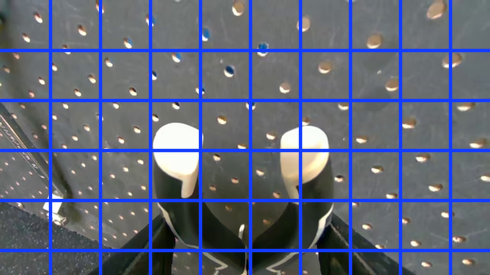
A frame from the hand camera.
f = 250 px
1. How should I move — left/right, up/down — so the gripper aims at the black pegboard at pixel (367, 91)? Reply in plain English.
Move 4.9 centimeters right and 4.8 centimeters up to align with the black pegboard at pixel (367, 91).
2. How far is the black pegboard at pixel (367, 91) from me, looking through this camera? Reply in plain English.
Around 9.9 centimeters.
